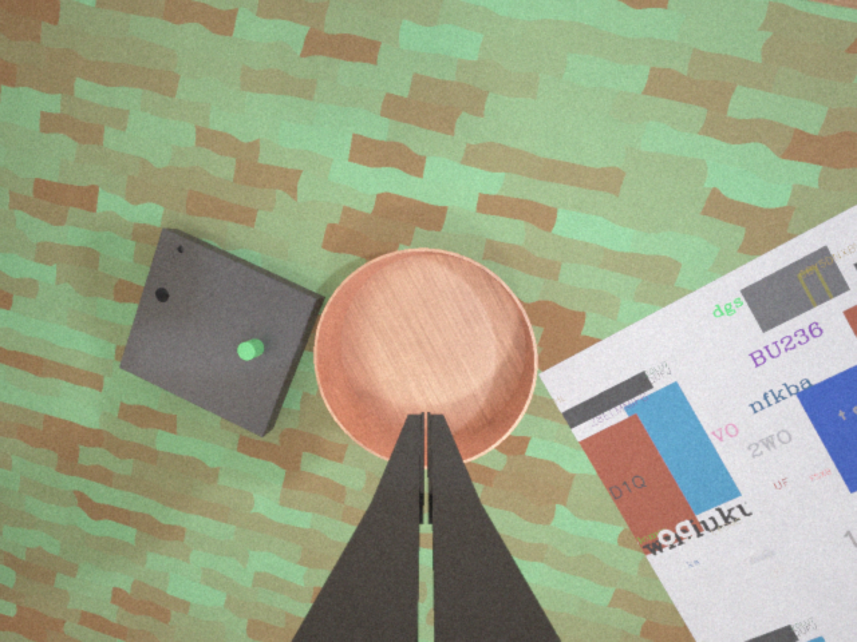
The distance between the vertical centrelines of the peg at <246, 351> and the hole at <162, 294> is 0.070 m.
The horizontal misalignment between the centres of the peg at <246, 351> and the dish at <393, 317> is 0.111 m.
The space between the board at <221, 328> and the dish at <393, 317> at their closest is 0.015 m.
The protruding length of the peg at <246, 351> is 0.012 m.
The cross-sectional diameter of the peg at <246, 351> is 0.011 m.
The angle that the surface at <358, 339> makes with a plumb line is 90 degrees.
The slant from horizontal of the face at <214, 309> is 0 degrees.
